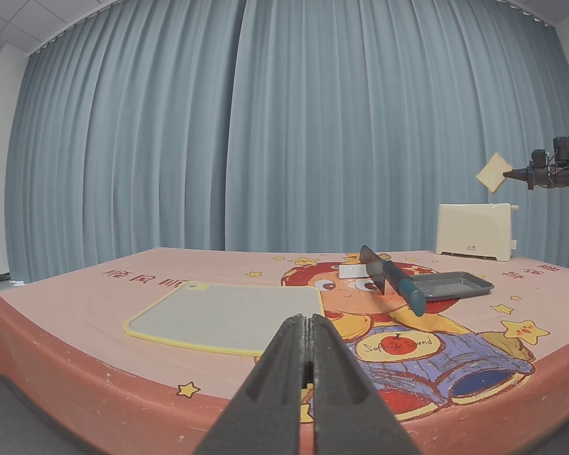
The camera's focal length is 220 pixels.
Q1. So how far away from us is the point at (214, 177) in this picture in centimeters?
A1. The point at (214, 177) sits 118.6 cm from the camera.

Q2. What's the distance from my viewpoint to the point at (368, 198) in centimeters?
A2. From where the picture was taken, the point at (368, 198) is about 113.6 cm away.

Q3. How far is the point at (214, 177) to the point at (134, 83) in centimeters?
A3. The segment joining the point at (214, 177) and the point at (134, 83) has a length of 100.2 cm.

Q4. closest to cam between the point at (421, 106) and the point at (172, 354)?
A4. Checking the point at (421, 106) against the point at (172, 354), the one with less depth is the point at (172, 354).

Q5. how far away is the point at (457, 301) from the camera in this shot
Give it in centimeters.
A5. In this image, the depth of the point at (457, 301) is roughly 28.5 cm.

